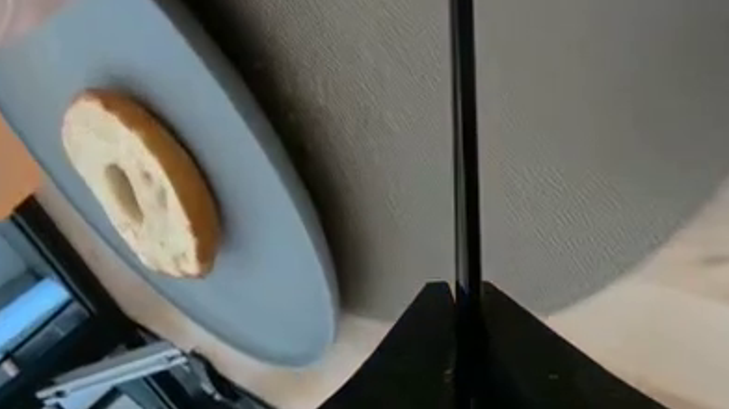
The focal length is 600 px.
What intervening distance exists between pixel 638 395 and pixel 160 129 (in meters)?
0.227

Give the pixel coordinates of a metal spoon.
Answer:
(460, 86)

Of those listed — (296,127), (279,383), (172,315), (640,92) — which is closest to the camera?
(640,92)

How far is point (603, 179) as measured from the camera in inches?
5.16

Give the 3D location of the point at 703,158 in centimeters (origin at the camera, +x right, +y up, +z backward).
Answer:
(6.6, 0.9, -11.2)

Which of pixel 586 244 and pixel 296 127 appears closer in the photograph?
pixel 586 244

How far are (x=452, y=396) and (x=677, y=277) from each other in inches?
3.63

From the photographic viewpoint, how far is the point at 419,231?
191 mm

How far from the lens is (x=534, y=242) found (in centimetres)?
15.8

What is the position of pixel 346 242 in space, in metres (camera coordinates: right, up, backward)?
(-0.006, -0.014, -0.224)

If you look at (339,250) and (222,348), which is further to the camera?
(222,348)

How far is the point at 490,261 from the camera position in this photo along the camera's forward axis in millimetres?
176

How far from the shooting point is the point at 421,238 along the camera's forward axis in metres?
0.192

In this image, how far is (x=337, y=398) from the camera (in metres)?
0.066

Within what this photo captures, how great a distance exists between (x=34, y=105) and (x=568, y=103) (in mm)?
311

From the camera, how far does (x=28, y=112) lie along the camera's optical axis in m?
0.348

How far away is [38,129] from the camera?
353mm

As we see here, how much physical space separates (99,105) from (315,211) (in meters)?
0.110
